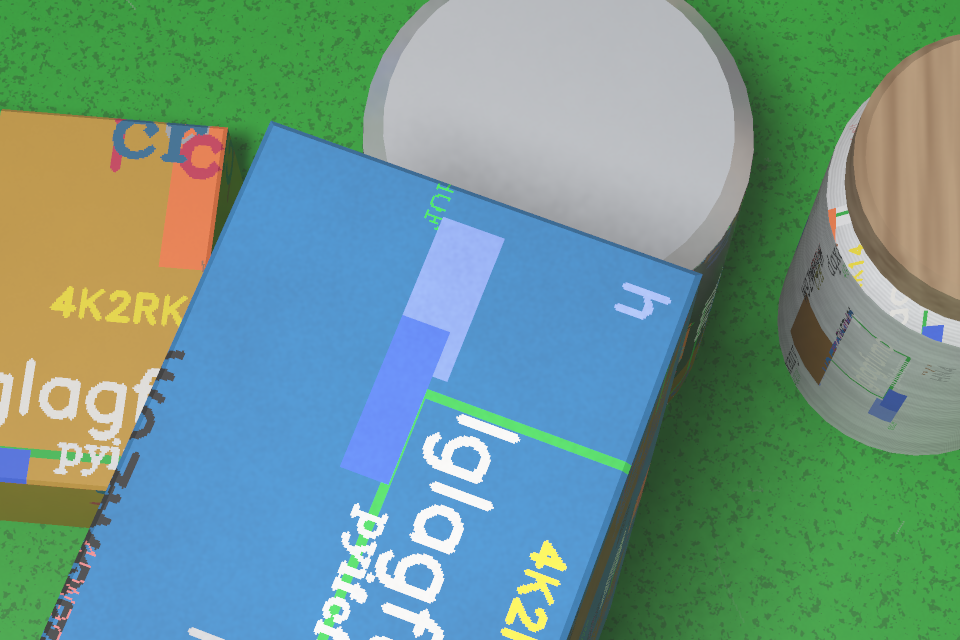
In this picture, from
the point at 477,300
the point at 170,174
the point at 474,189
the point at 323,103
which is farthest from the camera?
the point at 323,103

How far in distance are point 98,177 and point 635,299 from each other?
0.233 metres

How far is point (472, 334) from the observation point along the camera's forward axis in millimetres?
287

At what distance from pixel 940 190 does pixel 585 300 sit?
155 millimetres

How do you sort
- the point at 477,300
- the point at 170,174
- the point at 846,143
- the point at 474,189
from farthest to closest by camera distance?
the point at 170,174, the point at 846,143, the point at 474,189, the point at 477,300

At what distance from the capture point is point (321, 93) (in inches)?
21.43

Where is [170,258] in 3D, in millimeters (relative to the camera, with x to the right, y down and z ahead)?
(-67, -13, 488)

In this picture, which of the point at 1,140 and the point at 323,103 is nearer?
the point at 1,140

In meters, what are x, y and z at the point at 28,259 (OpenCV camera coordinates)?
(-0.098, -0.013, 0.488)

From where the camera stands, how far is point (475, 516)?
0.279 metres

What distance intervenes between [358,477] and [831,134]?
286mm

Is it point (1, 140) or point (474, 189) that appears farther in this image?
point (1, 140)

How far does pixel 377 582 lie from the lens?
0.277 m

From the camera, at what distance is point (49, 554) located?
0.509 m

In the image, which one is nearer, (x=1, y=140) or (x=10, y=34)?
(x=1, y=140)

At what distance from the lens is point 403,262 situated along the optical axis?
0.290m

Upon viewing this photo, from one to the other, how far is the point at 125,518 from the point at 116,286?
0.212 meters

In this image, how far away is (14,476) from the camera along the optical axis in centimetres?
47.3

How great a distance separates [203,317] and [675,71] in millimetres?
163

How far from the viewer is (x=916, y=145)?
0.426m

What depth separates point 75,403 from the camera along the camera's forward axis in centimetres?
47.8

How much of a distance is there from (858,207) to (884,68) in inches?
5.03

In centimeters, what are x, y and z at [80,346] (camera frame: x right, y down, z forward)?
(-8.5, 0.6, 48.2)
